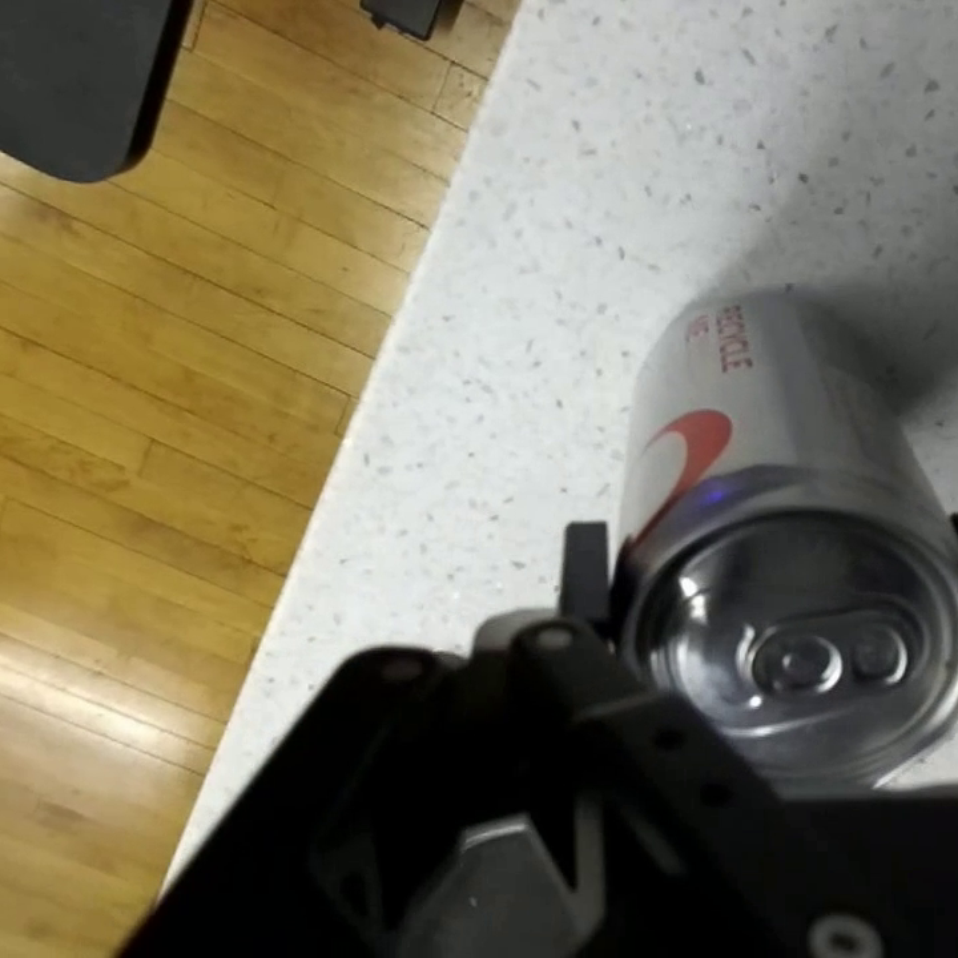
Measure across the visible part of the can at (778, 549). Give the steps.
True span ≈ 5.3 cm
Edge pixels: (620, 619), (928, 483)
Span in pixels = sqrt((928 - 620)^2 + (619 - 483)^2) = 337 px
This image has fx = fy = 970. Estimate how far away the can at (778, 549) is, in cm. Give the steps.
Depth = focal length * true span / span in pixels = 970 * 5.3 / 337 = 15.3 cm
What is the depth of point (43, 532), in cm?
133.4
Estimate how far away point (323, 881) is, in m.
0.09
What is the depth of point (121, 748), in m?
1.51
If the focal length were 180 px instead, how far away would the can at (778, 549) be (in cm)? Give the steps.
Depth = focal length * true span / span in pixels = 180 * 5.3 / 337 = 2.8 cm
